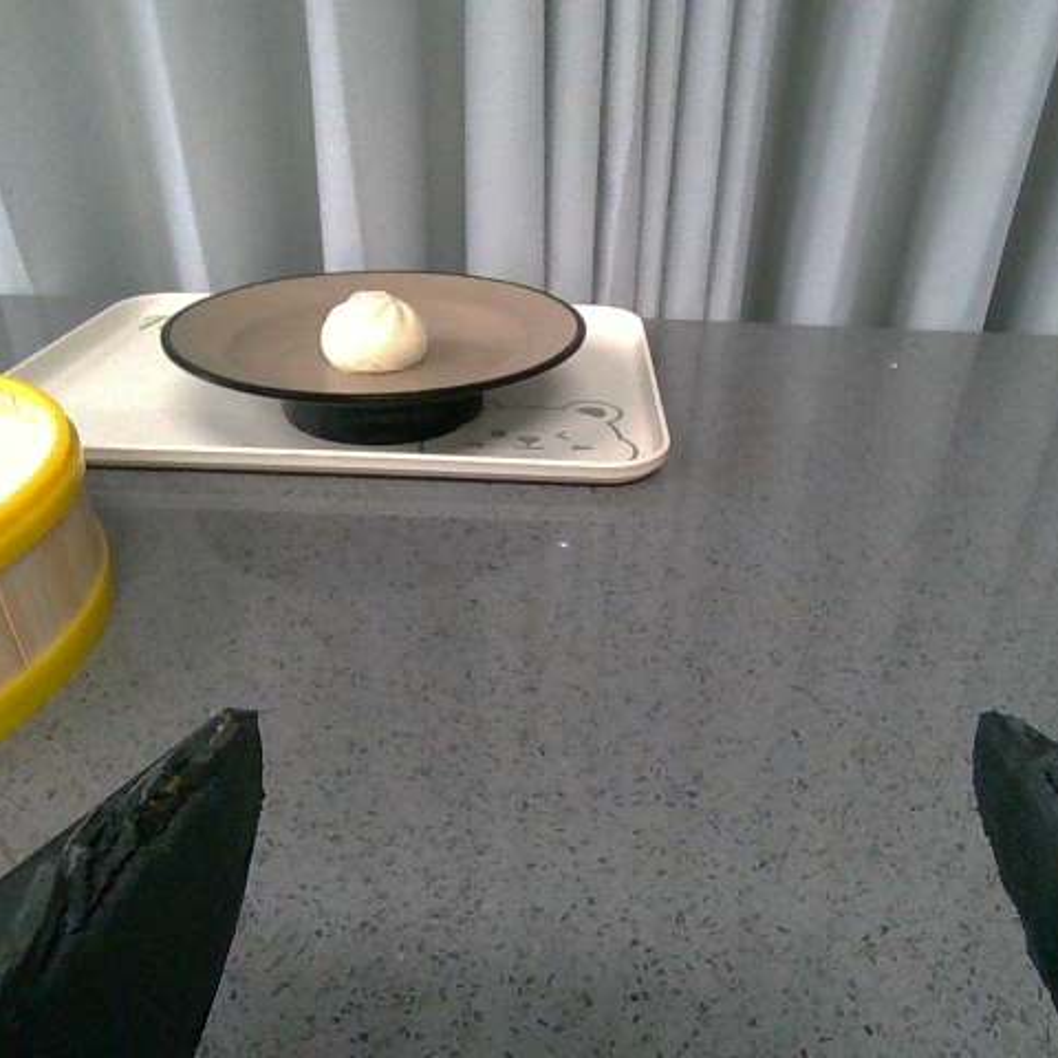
Question: I'm curious how wide the bun is.
[1] 2.0 cm [2] 5.7 cm [3] 9.7 cm [4] 3.3 cm
Answer: 2

Question: need distance the tray at (x=571, y=441) to the plate at (x=508, y=336)
[1] 9.3 cm [2] 1.4 cm [3] 2.7 cm [4] 5.0 cm
Answer: 1

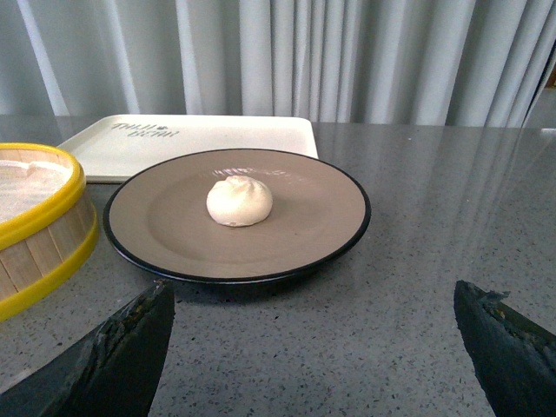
Question: need distance the bun at (x=239, y=200) to the plate at (x=313, y=218)
[1] 7.0 cm [2] 4.4 cm
Answer: 1

